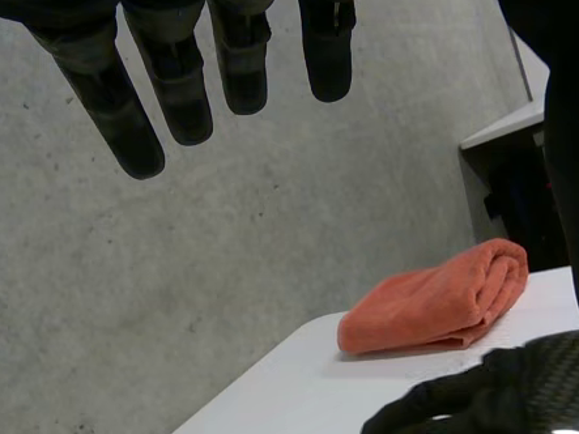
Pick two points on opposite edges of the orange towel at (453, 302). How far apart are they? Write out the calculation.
True size ≈ 25.4 cm
Edge pixels: (339, 345), (527, 275)
Size in pixels = √((527 - 339)² + (345 - 275)²) = 201 px
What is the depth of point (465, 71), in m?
1.863
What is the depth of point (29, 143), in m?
0.607
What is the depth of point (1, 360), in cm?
54.7
